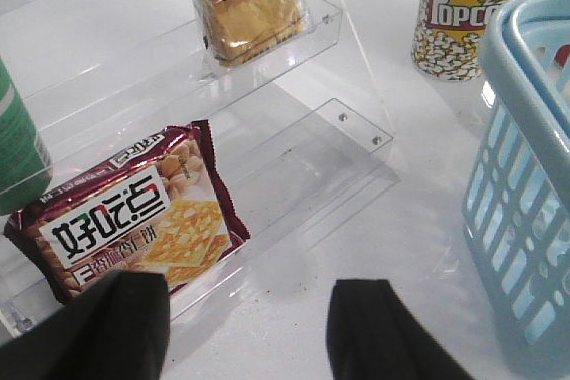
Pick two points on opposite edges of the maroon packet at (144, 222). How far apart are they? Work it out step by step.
Real size ≈ 13.6 cm
Opposite edges: (46, 276), (221, 180)
Apparent size = √((221 − 46)² + (276 − 180)²) = 200 px
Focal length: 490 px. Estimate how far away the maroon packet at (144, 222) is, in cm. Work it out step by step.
Distance = focal length × real size ÷ apparent size = 490 × 13.6 ÷ 200 = 33.3 cm
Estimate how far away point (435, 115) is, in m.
0.522
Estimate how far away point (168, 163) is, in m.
0.330
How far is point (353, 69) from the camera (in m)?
0.577
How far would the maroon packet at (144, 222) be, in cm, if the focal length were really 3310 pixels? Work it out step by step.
Distance = focal length × real size ÷ apparent size = 3310 × 13.6 ÷ 200 = 225.1 cm
